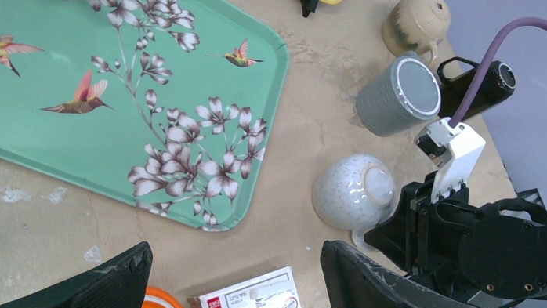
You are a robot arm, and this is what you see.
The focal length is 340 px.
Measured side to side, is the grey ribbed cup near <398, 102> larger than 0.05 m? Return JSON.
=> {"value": true}
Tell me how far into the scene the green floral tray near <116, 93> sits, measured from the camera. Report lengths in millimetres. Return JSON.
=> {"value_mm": 374}
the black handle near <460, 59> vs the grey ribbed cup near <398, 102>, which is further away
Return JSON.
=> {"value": "black handle"}
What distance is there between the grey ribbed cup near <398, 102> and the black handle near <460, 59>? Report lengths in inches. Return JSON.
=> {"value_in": 9.6}
